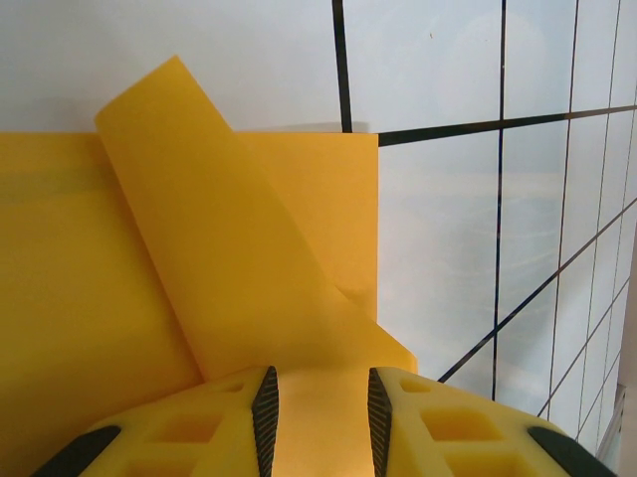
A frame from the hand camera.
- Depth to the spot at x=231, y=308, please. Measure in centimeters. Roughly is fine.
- 8 centimeters
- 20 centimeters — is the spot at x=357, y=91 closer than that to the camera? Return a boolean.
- true
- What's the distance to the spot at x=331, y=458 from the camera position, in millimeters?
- 110 millimeters
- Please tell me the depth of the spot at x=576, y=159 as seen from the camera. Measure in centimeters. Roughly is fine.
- 26 centimeters
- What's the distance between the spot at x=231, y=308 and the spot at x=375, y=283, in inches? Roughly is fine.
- 2 inches
